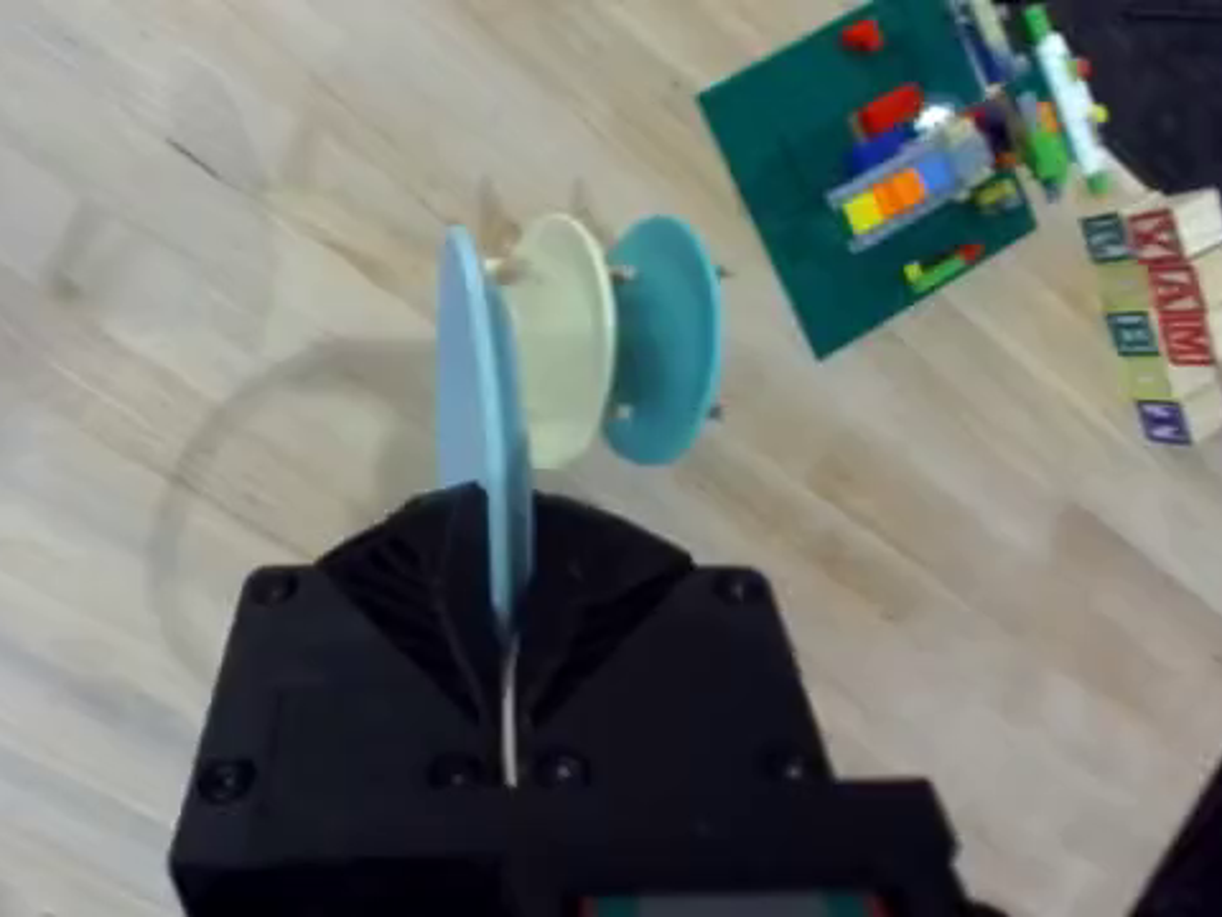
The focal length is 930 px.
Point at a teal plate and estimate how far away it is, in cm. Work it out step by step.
Location: (673, 332)
Endpoints: (660, 462), (668, 218)
Apparent size = √((668 − 660)² + (462 − 218)²) = 244 px
Actual size ≈ 10.8 cm
Depth = focal length × actual size / apparent size = 930 × 10.8 / 244 = 41.2 cm
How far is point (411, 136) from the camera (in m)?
0.462
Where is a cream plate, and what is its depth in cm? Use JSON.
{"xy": [561, 378], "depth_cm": 40.7}
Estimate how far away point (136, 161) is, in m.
0.434
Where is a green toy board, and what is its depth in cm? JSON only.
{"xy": [793, 146], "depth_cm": 50.4}
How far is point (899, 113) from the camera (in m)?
0.498
